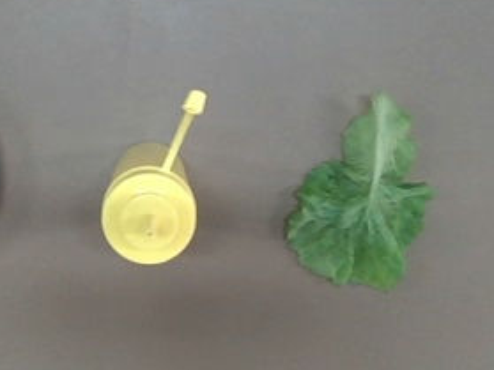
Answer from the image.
Prompt: Turning the picture a quarter turn counterclockwise, is the lettuce leaf then above or below the yellow squeeze bottle at <147, 202>?
Response: Above

Prompt: Which direction, right or left from the camera's perspective, does the yellow squeeze bottle at <147, 202> travel if someone pushes it directly away from the lettuce leaf?
Response: Left

